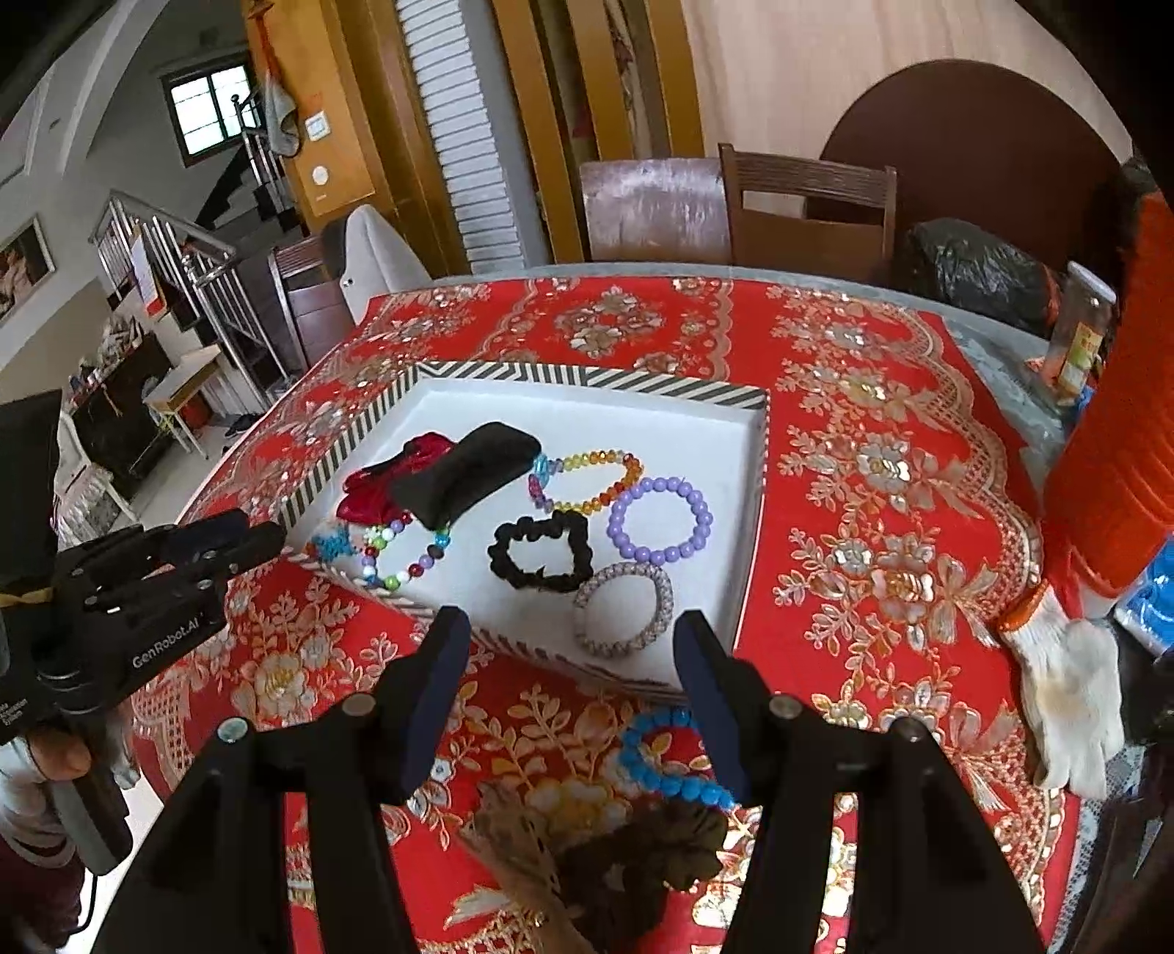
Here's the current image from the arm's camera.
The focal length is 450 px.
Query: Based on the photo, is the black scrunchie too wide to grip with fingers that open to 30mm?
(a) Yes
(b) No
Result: (a)
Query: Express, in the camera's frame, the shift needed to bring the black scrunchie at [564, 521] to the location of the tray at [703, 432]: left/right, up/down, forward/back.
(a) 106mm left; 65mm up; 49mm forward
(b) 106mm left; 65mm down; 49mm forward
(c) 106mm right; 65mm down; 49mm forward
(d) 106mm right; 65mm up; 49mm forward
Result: (d)
